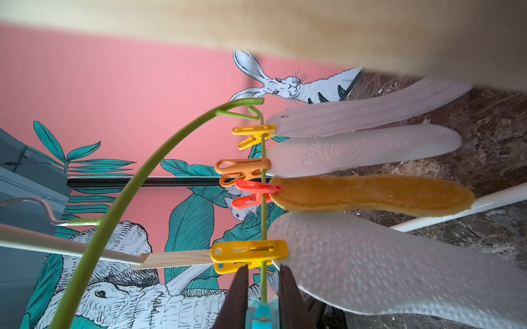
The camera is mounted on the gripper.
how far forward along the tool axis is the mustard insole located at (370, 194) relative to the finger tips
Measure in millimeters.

88

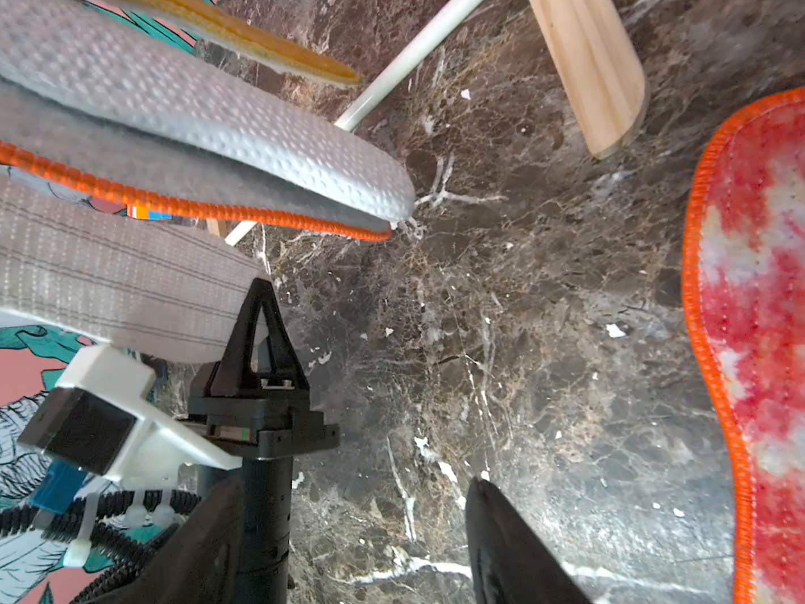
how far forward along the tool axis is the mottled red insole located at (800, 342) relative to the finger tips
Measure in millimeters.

56

